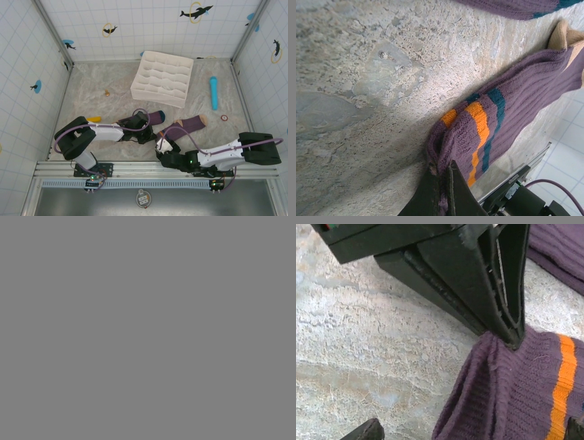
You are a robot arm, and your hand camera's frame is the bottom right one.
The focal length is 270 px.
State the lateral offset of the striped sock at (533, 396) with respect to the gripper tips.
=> right by 0.031m
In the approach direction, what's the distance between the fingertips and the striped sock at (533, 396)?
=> 0.039m
